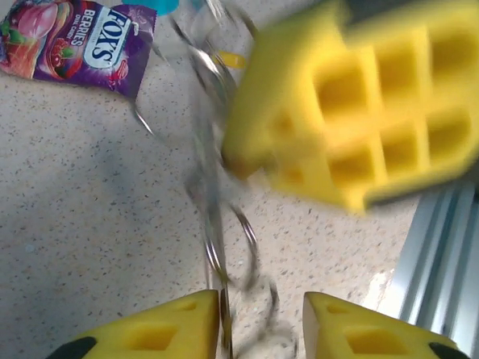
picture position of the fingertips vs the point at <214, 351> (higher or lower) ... higher
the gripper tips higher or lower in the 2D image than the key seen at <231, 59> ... lower
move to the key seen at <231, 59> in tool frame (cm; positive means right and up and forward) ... [-4.0, +4.4, +35.8]
